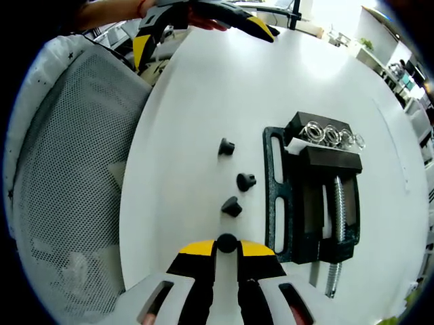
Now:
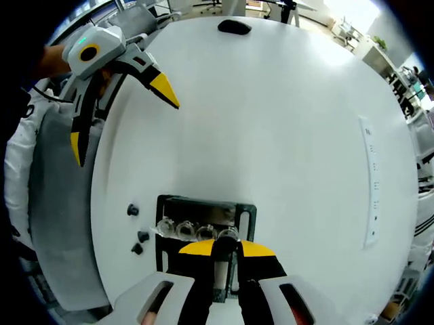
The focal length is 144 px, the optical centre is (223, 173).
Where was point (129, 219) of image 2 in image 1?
[214, 164]
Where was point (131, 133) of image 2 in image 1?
[205, 82]
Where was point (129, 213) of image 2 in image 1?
[220, 152]
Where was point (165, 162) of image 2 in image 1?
[259, 102]
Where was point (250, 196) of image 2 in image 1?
hidden
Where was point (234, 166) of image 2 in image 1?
[319, 110]
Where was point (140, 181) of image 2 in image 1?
[231, 117]
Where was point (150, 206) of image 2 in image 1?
[252, 142]
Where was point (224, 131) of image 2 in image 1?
[300, 88]
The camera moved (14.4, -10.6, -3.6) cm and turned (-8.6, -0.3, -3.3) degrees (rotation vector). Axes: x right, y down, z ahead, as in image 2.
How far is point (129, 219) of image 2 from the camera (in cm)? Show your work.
Same point in image 1: (214, 164)
Lens distortion: too large to triangulate
Depth ≈ 18.7 cm
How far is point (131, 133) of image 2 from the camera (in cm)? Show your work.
Same point in image 1: (205, 82)
Lens distortion: too large to triangulate
Depth ≈ 21.0 cm
